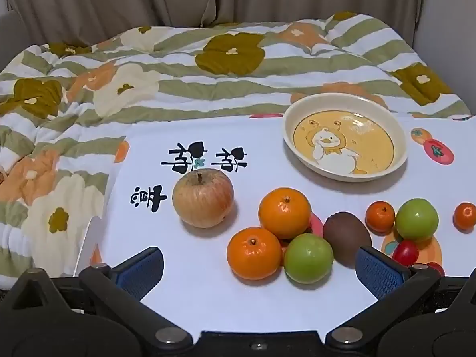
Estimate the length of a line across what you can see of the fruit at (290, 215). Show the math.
Physical size ≈ 6.0 cm
Opposite edges: (264, 197), (307, 227)
Size in pixels = √((307 - 264)² + (227 - 197)²) = 52 px
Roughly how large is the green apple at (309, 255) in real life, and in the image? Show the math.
Physical size ≈ 5.2 cm
Opposite edges: (300, 283), (316, 235)
Size in pixels = √((316 - 300)² + (283 - 235)²) = 51 px
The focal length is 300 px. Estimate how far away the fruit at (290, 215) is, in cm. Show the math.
Depth = focal length × physical size / size in pixels = 300 × 6.0 / 52 = 34.6 cm
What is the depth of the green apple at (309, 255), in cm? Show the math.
Depth = focal length × physical size / size in pixels = 300 × 5.2 / 51 = 30.6 cm
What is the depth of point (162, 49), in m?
1.16
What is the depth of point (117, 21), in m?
1.23
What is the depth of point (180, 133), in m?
0.49
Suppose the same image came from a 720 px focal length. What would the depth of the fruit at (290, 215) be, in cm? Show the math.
Depth = focal length × physical size / size in pixels = 720 × 6.0 / 52 = 83.1 cm
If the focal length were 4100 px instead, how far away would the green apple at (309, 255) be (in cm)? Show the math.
Depth = focal length × physical size / size in pixels = 4100 × 5.2 / 51 = 418.0 cm
